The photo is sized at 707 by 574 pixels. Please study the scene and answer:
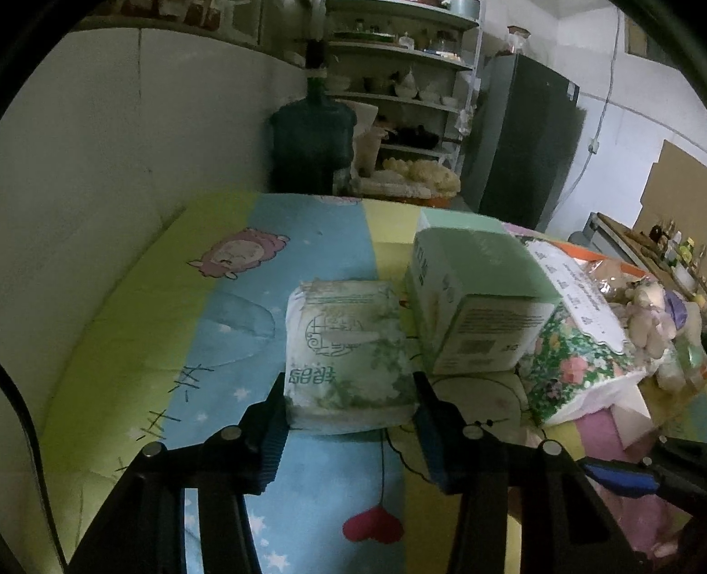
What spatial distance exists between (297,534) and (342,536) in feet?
0.07

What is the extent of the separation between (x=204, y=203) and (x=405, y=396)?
1.136 ft

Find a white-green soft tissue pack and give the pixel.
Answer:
[347,353]

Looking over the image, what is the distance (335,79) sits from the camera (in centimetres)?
137.7

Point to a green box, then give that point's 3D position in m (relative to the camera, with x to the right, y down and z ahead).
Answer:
(470, 298), at (0.051, 0.005, 0.115)

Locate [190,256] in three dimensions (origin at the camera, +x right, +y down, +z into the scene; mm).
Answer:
(-154, -31, 230)

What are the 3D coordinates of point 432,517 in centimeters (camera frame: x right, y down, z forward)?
(3.8, 10.7, 9.2)

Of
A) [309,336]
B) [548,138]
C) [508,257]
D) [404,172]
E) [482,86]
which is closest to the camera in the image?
[309,336]

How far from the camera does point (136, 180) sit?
216 mm

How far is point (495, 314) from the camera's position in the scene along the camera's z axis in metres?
0.12

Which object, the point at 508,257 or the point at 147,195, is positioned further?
the point at 147,195

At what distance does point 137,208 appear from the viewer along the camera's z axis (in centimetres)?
22.8

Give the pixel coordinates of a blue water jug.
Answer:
(311, 144)

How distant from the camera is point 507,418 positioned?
132mm

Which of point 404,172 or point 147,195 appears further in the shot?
point 404,172

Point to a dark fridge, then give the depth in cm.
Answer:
(520, 139), 139.5 cm

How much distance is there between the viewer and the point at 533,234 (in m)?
0.34

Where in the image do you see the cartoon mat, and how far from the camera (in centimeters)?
[247, 316], 17.9 centimeters

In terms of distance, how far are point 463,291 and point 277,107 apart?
2.992 feet

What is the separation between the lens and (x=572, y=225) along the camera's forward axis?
1.56m

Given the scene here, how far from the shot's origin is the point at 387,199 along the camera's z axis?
880 millimetres

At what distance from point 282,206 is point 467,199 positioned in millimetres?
1950
